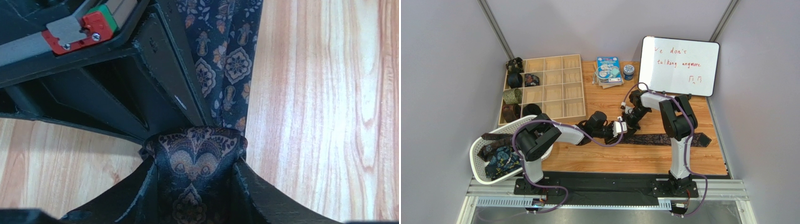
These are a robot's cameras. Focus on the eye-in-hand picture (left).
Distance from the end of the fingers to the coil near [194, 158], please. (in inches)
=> 0.8 inches
